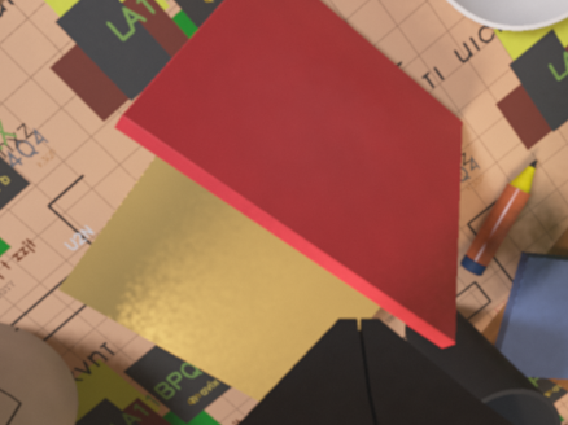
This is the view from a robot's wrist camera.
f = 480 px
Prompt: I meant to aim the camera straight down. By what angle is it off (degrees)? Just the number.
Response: 21

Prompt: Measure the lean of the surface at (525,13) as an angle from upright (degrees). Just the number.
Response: 44

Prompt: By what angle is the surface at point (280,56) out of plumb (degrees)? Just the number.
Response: 35

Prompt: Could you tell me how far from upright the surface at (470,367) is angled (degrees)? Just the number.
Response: 5

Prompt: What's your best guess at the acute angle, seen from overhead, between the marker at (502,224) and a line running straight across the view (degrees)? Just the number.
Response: 64

